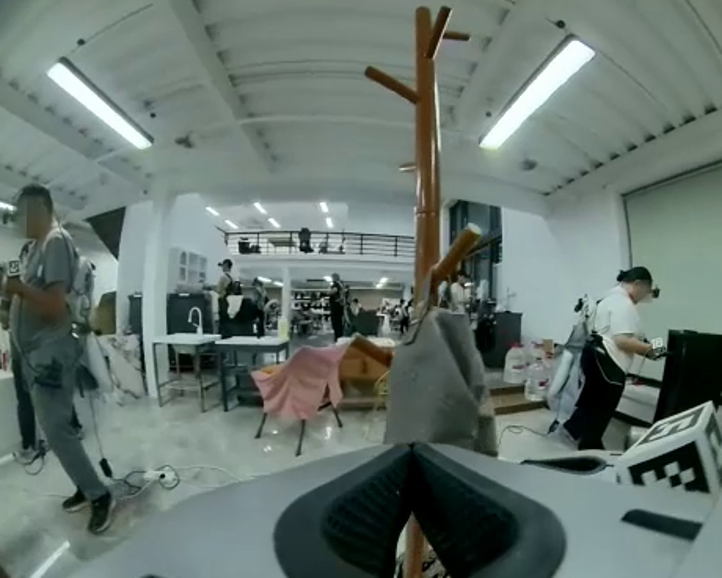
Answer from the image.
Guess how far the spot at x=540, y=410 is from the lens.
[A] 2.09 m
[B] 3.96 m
[A] 2.09 m
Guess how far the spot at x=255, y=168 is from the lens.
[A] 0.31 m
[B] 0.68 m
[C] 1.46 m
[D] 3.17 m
[D] 3.17 m
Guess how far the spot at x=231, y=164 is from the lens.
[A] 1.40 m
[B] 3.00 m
[B] 3.00 m
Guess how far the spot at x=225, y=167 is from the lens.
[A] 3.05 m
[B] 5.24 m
[A] 3.05 m
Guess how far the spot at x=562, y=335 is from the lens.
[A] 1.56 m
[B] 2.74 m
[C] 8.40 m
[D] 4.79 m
[B] 2.74 m
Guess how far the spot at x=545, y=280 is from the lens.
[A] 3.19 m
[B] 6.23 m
[A] 3.19 m
